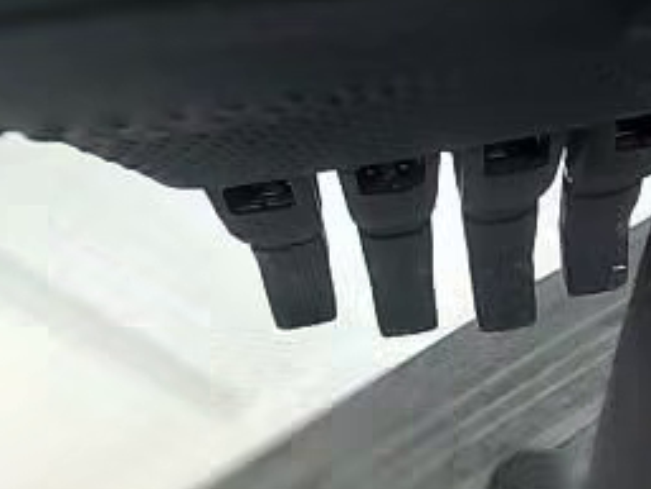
Which is farther out, the spot at (224, 178) or the spot at (333, 355)? Answer: Farther: the spot at (333, 355)
the camera and the spot at (639, 95) less than 18 centimetres apart? Answer: Yes.
Is the spot at (639, 323) less than 5 centimetres from the camera? Answer: No.
